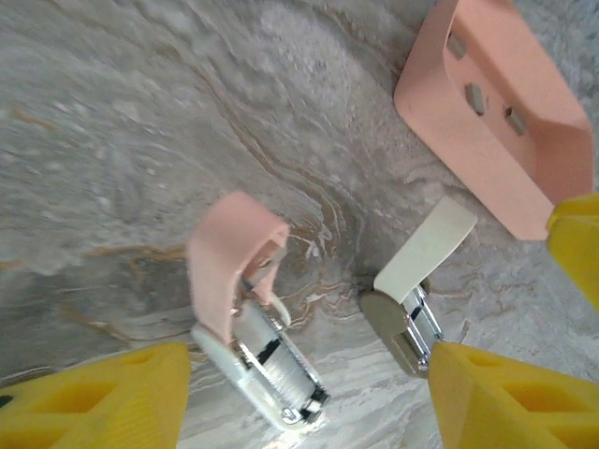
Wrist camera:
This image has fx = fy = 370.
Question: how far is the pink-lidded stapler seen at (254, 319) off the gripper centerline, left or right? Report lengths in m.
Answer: left by 0.020

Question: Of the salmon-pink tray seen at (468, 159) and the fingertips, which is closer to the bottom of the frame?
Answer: the fingertips

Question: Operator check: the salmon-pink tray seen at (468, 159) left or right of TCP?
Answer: right

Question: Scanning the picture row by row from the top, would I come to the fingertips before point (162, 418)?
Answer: yes

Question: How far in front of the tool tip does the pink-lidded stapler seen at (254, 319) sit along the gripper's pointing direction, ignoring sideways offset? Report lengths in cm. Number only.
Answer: 3.6

